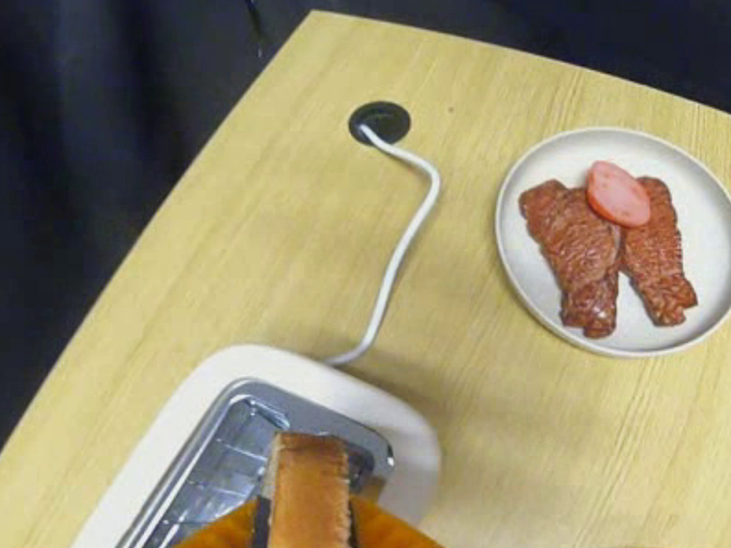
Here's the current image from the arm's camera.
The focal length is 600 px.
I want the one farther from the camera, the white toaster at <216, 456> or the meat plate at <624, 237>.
The meat plate
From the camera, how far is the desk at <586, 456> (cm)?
Roughly 37.6 cm
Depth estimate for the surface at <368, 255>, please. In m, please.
Roughly 0.469 m
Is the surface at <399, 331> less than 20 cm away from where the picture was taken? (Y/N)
N
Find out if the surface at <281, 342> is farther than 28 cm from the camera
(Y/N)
Y
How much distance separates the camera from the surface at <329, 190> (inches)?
Roughly 19.8 in
